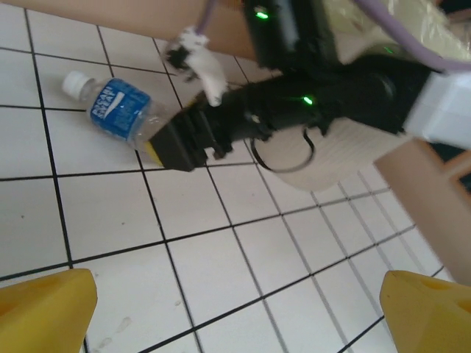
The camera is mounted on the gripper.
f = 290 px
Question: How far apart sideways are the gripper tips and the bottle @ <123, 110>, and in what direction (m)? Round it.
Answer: 0.13m to the left to line up with the bottle @ <123, 110>.

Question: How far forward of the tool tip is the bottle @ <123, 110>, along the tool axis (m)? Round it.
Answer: 0.25m from the fingertips.

